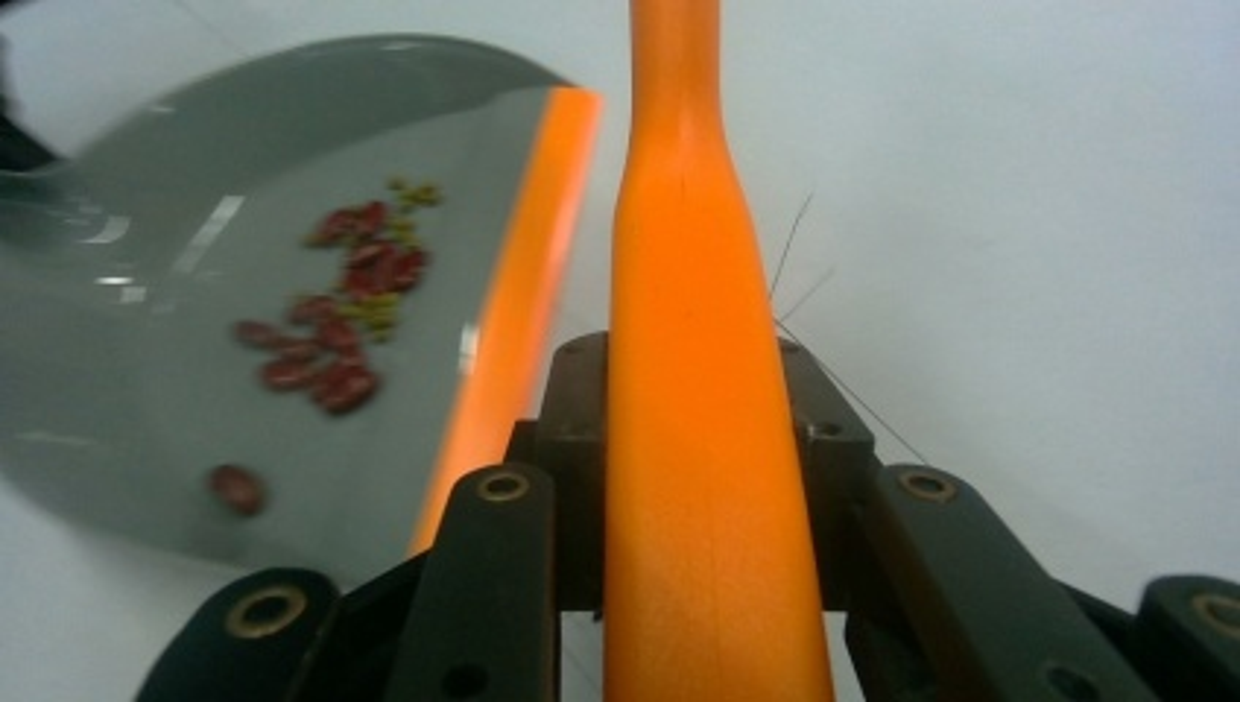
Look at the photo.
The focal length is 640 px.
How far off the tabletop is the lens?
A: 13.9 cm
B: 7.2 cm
A: 13.9 cm
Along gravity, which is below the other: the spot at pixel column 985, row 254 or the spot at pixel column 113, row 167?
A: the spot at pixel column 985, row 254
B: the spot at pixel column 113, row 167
A: the spot at pixel column 985, row 254
